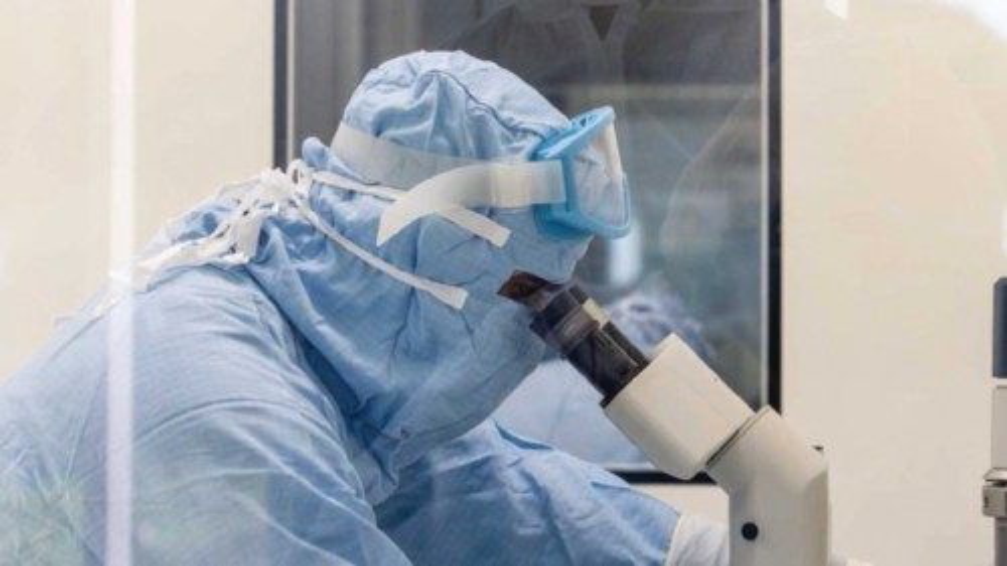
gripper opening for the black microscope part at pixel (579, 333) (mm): 48
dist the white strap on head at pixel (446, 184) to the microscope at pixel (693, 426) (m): 0.27
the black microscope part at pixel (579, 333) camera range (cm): 156
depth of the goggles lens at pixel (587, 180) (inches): 61
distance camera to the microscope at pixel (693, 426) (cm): 150
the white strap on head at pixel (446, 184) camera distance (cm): 156
